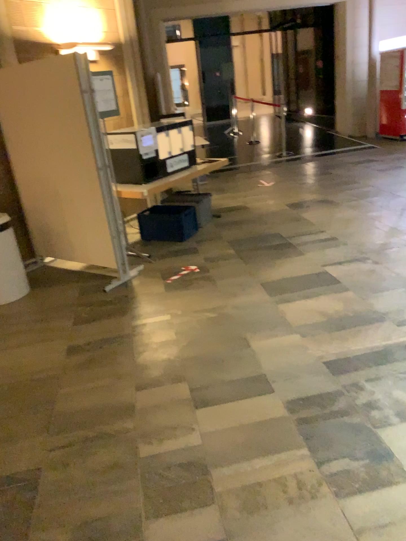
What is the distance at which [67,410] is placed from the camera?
2.49m

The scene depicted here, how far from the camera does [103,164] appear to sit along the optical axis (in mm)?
3848

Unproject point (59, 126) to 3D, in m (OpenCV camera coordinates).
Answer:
(-1.23, -1.19, 3.87)

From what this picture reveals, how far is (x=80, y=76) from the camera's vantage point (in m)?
3.54

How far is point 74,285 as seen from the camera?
13.7 ft

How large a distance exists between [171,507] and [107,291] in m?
2.35

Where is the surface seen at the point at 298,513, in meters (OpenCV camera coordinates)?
(0.37, 0.96, 1.73)

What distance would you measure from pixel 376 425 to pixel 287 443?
1.44ft

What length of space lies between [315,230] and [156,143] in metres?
1.93

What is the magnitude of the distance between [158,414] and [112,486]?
0.47 m

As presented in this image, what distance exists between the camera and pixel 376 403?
2258 mm

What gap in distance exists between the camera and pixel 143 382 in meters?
2.65

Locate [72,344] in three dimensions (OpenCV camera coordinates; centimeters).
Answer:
(-92, 56, 317)

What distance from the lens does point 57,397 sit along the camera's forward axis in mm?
2607

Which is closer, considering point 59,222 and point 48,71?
point 48,71

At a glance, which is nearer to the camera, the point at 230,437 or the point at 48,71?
the point at 230,437

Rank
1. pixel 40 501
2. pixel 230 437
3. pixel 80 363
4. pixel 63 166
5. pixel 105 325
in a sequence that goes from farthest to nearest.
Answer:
1. pixel 63 166
2. pixel 105 325
3. pixel 80 363
4. pixel 230 437
5. pixel 40 501

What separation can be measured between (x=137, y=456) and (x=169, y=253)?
278cm

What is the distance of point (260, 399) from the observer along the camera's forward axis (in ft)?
7.84

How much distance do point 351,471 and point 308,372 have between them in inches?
28.3

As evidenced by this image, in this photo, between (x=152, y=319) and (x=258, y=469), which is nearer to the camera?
(x=258, y=469)

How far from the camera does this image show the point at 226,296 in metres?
3.61

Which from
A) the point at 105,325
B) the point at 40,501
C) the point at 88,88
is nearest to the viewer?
the point at 40,501
